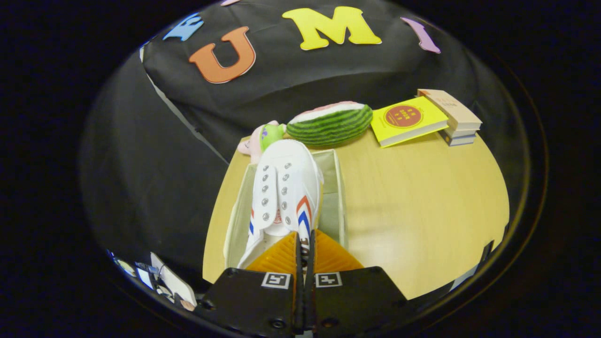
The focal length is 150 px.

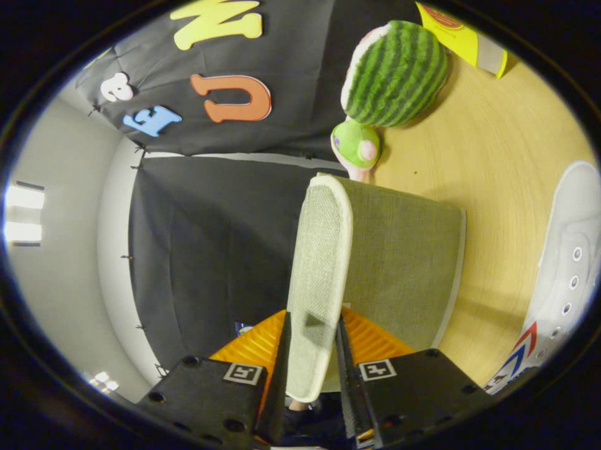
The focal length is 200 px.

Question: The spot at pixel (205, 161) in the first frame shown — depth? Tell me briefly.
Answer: Approximately 771 millimeters.

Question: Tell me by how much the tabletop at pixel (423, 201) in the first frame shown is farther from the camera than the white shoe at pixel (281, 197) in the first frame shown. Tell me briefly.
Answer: by 141 millimeters

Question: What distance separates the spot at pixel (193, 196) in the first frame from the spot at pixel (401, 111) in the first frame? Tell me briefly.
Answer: Best guess: 1084 millimeters.

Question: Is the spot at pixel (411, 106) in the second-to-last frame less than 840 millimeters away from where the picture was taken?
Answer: Yes.

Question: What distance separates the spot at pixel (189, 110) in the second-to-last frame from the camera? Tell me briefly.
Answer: I'd estimate 573 millimeters.

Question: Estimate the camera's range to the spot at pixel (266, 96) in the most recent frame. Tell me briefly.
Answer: Depth: 528 millimeters.

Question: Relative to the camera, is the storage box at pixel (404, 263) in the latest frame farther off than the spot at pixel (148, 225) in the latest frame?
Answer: No.

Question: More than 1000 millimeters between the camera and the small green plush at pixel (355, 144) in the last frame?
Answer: No.

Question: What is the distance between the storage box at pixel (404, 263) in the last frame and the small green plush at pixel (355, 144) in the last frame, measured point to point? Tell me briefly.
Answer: 362 millimeters or so.

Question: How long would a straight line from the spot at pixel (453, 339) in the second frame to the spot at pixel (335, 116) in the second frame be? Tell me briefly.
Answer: My estimate is 751 millimeters.

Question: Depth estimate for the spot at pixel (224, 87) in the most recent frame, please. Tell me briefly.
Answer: Roughly 474 millimeters from the viewpoint.

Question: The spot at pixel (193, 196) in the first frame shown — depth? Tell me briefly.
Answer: Estimated at 667 millimeters.

